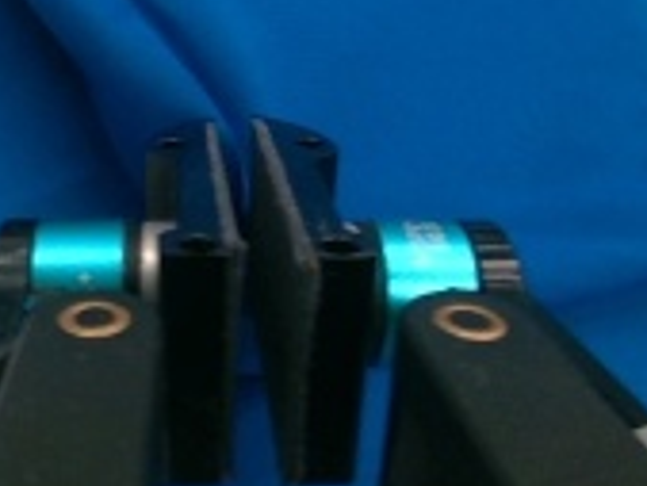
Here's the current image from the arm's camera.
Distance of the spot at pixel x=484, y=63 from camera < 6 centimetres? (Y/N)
N
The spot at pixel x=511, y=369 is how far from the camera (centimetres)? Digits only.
7.2
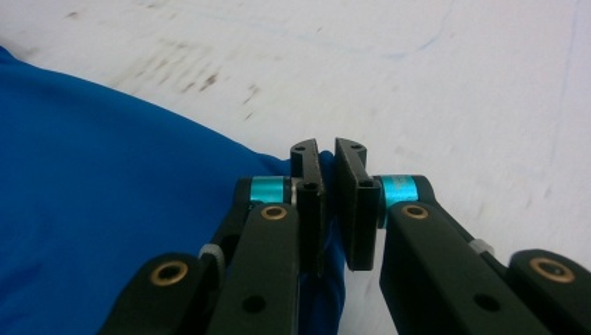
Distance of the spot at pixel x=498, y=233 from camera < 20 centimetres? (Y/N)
Y
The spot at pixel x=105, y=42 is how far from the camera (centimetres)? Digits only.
23.5
